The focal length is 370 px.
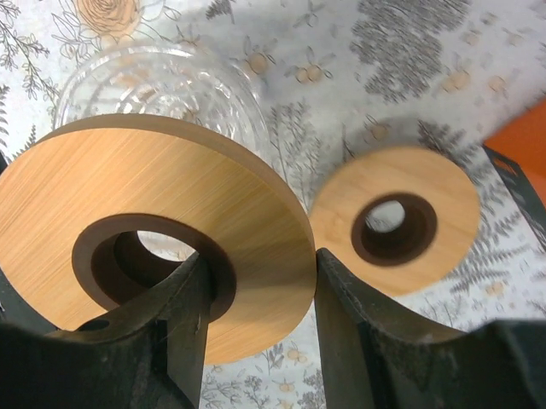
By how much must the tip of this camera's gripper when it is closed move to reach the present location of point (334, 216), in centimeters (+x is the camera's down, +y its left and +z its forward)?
(-1.1, -4.7, 10.8)

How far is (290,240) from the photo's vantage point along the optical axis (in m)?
0.122

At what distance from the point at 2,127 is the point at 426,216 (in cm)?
30.5

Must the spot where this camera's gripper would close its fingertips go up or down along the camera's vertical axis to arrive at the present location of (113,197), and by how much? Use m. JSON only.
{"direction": "up", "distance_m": 0.022}

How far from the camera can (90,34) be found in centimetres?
23.0

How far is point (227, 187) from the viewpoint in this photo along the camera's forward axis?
0.362ft

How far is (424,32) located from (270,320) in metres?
0.199

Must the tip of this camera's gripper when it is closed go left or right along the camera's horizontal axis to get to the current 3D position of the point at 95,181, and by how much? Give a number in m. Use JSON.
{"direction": "left", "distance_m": 0.050}

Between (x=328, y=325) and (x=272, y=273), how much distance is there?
0.028 metres

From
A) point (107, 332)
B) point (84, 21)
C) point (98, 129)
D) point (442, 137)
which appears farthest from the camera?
point (442, 137)

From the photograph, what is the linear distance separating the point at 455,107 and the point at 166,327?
244 mm

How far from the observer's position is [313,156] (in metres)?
0.265

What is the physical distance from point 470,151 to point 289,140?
0.423 feet

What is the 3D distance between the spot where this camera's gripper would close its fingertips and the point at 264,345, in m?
0.041

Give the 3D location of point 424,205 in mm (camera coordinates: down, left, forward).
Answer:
(1, -104, 255)

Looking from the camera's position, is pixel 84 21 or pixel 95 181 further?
pixel 84 21

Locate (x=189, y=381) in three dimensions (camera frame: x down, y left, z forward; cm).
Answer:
(4.9, 2.3, 10.0)

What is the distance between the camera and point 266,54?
23.6 cm

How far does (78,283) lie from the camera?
13.8 cm

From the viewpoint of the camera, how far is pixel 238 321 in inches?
5.80

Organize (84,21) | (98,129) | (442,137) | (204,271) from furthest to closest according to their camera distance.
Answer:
(442,137) → (84,21) → (204,271) → (98,129)

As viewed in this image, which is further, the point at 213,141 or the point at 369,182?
the point at 369,182

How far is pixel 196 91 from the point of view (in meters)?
0.245

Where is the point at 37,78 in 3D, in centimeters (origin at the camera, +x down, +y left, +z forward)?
(-8.4, 15.6, 24.1)

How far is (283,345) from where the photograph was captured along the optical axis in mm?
346

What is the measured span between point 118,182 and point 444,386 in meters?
0.098

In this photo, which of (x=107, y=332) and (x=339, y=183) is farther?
(x=339, y=183)
